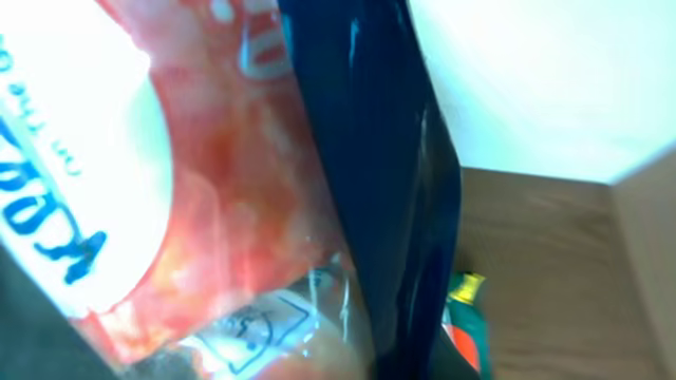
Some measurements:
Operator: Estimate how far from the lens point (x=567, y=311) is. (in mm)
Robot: It's roughly 528 mm from the lens.
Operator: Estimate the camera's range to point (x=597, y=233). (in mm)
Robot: Maybe 593 mm.
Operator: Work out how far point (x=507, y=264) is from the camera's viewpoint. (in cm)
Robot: Around 55.8 cm.
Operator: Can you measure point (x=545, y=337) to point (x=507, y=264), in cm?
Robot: Looks like 11.5 cm.
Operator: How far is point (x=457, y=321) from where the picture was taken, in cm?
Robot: I'd say 46.9 cm.
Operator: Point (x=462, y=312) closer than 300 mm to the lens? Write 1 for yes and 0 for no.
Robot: 0
